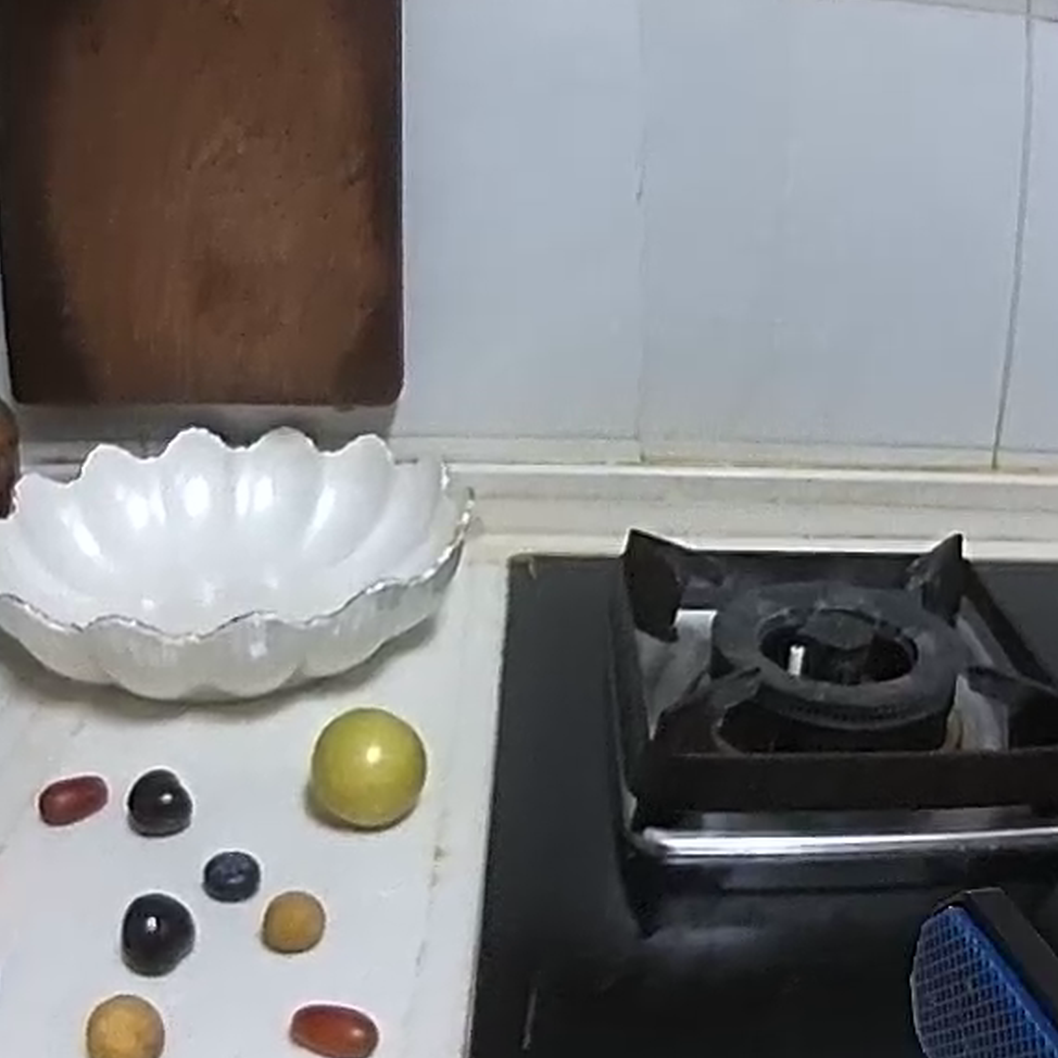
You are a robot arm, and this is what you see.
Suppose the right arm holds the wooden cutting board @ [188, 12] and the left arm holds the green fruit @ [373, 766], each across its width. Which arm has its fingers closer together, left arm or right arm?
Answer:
Left arm.
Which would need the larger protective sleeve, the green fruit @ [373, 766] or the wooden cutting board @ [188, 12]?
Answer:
The wooden cutting board.
